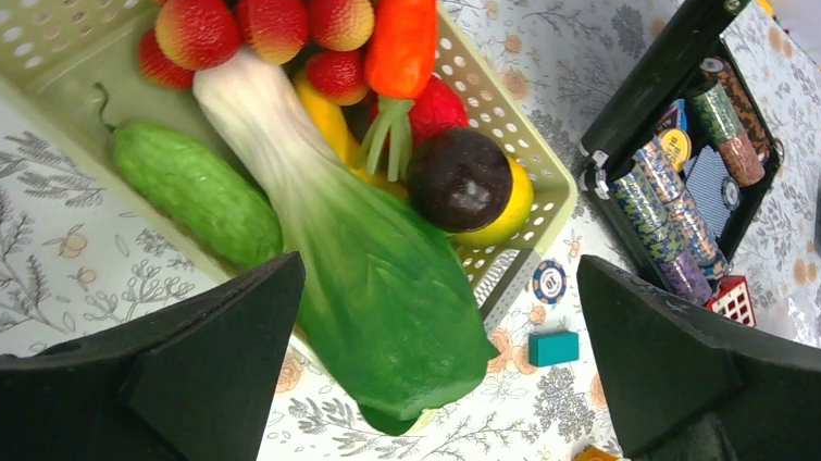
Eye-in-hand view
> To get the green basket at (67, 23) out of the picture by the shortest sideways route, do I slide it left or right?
left
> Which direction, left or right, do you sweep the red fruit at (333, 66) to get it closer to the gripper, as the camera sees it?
right
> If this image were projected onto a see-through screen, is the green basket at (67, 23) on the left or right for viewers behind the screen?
right
